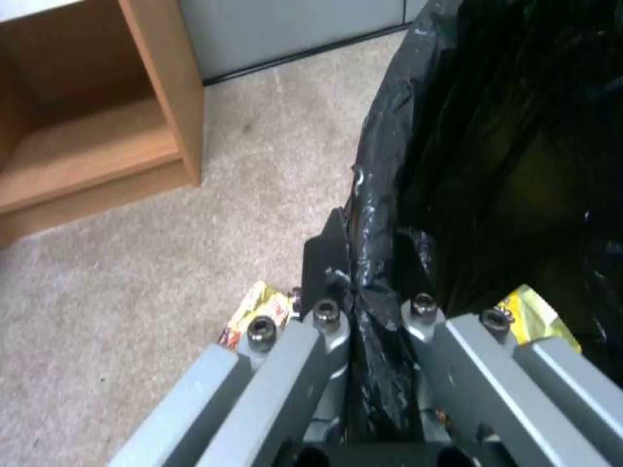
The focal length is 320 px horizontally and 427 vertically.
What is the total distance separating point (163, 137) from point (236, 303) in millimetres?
309

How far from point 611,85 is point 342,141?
18.56 inches

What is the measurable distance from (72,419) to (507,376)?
0.51 metres

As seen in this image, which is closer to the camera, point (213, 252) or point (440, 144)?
point (440, 144)

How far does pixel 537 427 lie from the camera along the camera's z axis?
0.203 feet

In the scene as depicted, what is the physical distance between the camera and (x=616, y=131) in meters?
0.17

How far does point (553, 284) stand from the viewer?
0.23 m

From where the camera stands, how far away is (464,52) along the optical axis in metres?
0.13

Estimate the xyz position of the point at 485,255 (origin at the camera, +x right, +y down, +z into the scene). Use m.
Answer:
(0.123, 0.009, 0.220)

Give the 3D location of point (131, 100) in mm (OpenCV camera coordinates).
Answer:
(-396, -228, 682)

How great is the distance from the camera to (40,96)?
2.359 ft

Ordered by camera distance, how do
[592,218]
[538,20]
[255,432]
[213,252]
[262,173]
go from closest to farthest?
[255,432] → [538,20] → [592,218] → [213,252] → [262,173]

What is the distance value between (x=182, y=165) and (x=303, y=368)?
1.885 ft

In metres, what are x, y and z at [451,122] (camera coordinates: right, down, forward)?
(0.069, -0.042, 0.152)

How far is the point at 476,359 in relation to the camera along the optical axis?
7.7 cm

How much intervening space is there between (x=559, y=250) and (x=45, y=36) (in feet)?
3.04

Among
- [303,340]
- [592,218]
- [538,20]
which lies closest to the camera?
[303,340]

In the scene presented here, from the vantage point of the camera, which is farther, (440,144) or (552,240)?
(552,240)

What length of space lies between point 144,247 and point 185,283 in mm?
117

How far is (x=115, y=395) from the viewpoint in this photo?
1.345 feet

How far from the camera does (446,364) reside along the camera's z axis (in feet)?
0.29

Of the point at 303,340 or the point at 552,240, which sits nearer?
the point at 303,340

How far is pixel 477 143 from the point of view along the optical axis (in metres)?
0.17
